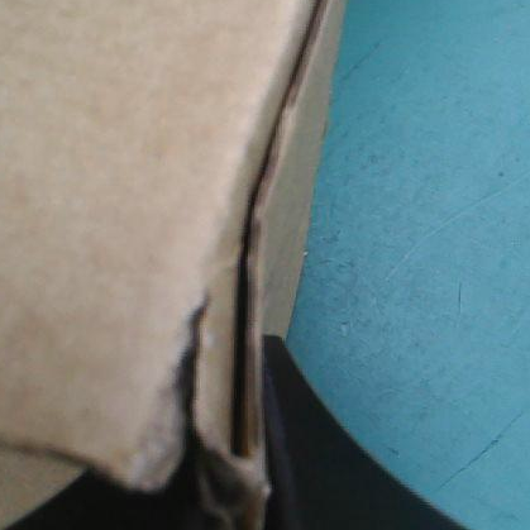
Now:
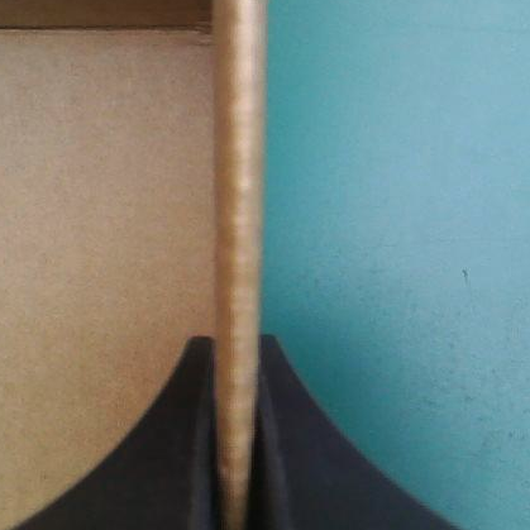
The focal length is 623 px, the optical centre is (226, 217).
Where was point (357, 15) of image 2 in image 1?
out of view
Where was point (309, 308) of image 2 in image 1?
out of view
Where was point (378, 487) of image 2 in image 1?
on the gripper
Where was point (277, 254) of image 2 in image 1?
out of view
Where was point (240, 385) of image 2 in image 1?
moved
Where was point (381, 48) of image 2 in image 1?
out of view
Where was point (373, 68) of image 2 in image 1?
out of view
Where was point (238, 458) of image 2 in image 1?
moved
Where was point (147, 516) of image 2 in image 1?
on the gripper
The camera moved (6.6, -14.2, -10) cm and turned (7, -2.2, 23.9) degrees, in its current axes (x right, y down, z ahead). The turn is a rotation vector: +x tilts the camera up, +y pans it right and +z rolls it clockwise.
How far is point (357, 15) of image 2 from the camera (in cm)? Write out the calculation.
Match in image 1: out of view, so can't triangulate
Depth by eye ≈ 43.2 cm
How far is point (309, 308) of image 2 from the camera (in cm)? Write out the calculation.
Match in image 1: out of view, so can't triangulate
Depth by eye ≈ 37.9 cm
